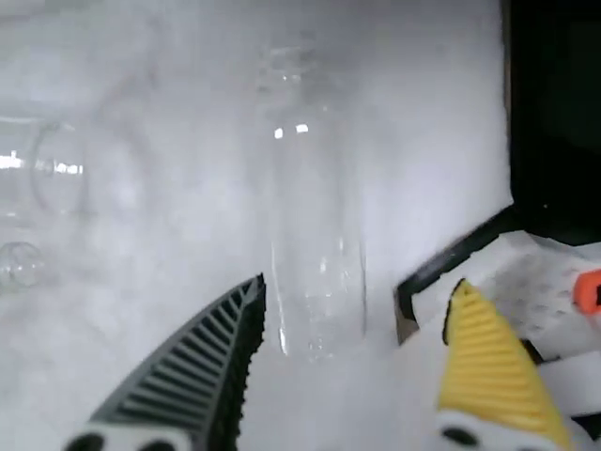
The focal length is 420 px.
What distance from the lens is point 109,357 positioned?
0.22 meters

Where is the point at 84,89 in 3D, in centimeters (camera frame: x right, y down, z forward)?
(-8.9, -5.6, 17.4)

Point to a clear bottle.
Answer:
(315, 235)

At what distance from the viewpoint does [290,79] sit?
0.17 m

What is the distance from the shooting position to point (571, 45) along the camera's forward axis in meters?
0.15

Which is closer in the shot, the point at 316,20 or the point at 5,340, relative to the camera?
the point at 316,20

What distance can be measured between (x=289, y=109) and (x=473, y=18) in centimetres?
7.7

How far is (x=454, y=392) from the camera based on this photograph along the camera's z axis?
87mm

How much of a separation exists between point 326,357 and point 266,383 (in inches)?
1.41

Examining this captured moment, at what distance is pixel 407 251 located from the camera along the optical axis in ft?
0.64

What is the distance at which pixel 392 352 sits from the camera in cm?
21.7

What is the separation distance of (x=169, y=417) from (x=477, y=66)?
0.522 feet

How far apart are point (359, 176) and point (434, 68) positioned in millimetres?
51

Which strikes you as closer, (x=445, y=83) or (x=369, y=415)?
(x=445, y=83)

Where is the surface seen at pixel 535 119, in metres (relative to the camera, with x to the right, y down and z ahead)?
(0.091, -0.042, 0.166)

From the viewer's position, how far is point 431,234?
192 mm

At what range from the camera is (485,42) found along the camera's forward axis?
6.37 inches
